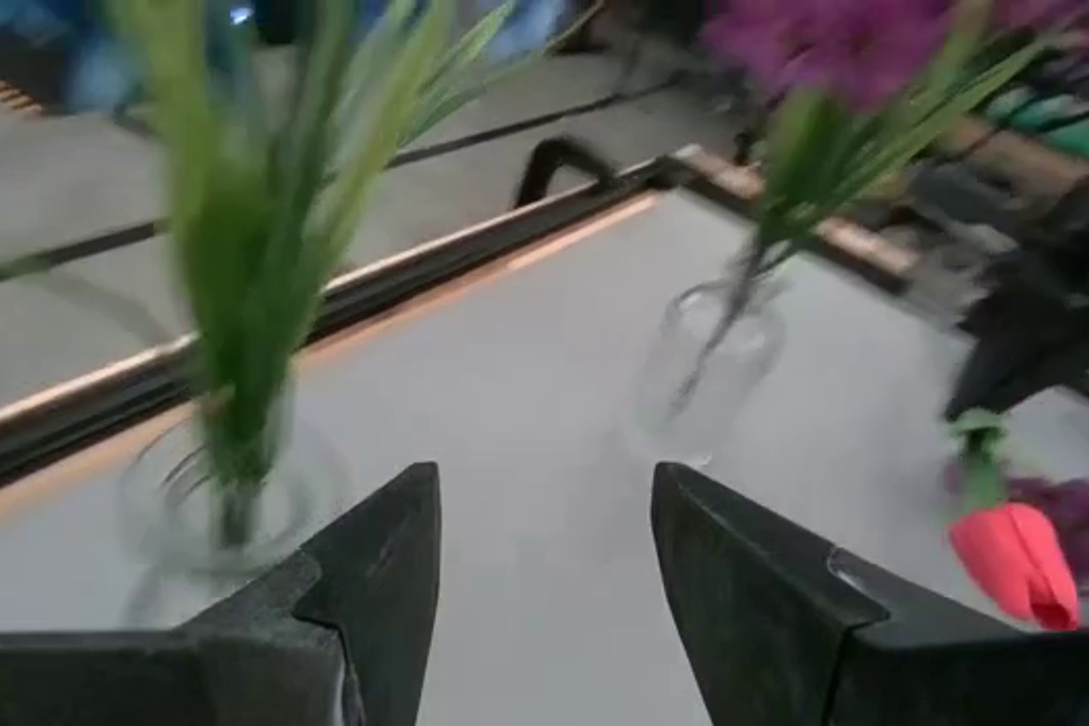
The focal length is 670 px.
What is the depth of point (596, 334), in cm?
49.8
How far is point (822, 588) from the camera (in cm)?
6.5
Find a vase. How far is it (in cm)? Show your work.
Position in the image: (702, 374)
Opposite edges: (653, 343), (757, 387)
Size in pixels = √((757 − 653)² + (387 − 343)²) = 113 px
Real size ≈ 6.3 cm
Distance from the camera = focal length × real size / size in pixels = 670 × 6.3 / 113 = 37.4 cm
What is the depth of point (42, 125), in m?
2.280
